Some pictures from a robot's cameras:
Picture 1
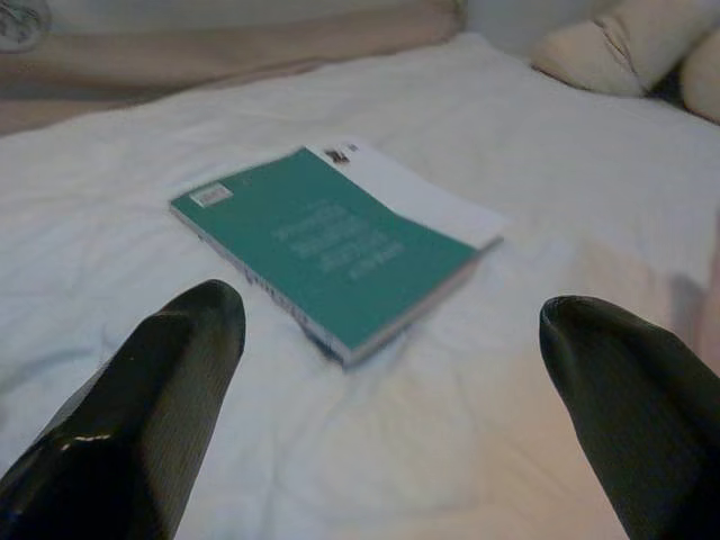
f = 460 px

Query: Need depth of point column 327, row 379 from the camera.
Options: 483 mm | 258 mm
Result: 258 mm
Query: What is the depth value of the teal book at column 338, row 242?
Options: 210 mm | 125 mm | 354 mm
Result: 354 mm
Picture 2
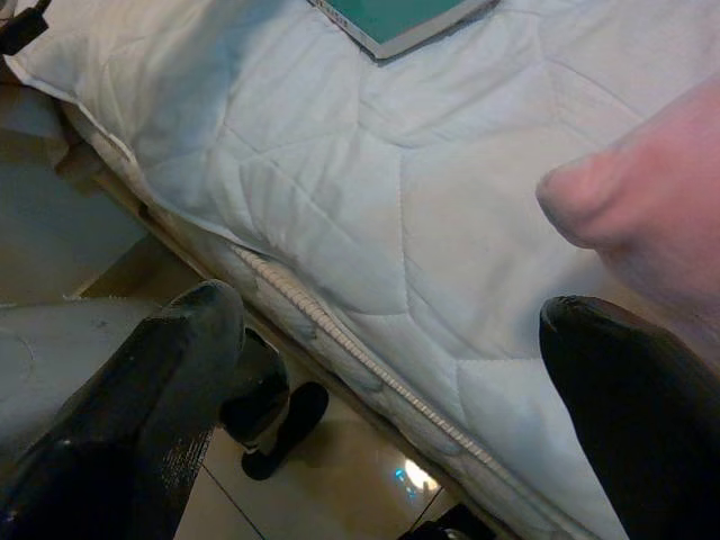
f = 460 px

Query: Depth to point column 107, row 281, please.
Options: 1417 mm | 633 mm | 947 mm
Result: 947 mm
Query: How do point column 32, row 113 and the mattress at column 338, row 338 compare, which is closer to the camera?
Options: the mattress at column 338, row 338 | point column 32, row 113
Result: the mattress at column 338, row 338
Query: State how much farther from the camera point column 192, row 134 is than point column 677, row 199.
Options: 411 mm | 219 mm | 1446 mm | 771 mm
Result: 219 mm
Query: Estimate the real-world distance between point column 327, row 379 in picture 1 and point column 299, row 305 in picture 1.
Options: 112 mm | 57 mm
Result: 57 mm
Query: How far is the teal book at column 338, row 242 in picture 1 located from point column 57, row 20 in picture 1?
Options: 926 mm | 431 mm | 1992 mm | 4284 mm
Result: 431 mm
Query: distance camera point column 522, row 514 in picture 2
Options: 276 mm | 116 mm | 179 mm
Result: 276 mm
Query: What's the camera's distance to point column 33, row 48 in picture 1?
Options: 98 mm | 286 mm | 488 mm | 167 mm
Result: 488 mm
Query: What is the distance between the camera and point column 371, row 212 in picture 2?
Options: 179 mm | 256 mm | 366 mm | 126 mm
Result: 256 mm
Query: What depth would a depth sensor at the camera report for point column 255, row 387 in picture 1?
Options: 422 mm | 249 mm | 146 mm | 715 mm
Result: 249 mm
